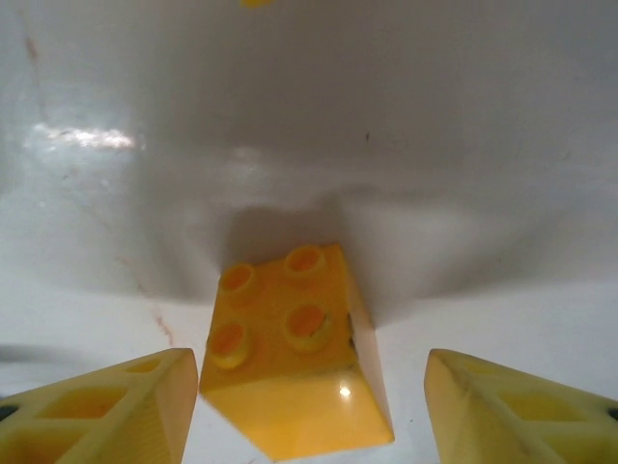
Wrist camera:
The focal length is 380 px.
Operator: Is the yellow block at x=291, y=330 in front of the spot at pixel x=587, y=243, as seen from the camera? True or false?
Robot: true
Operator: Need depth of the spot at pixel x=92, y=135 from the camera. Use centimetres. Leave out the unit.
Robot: 7.1
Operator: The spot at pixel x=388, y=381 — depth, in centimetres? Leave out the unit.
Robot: 13.5
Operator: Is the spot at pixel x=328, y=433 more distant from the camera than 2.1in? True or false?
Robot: true
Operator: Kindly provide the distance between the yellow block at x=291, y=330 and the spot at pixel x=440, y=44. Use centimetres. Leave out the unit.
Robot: 5.7
